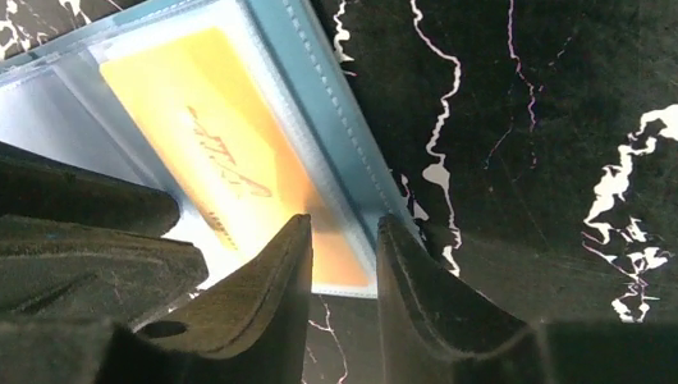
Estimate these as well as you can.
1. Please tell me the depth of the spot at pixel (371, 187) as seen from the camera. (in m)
0.142m
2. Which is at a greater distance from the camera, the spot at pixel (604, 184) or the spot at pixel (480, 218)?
The spot at pixel (480, 218)
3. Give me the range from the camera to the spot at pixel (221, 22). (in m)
0.124m
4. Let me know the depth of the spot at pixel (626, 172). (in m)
0.118m
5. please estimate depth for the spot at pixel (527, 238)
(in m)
0.143m
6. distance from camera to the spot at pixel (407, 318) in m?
0.087m
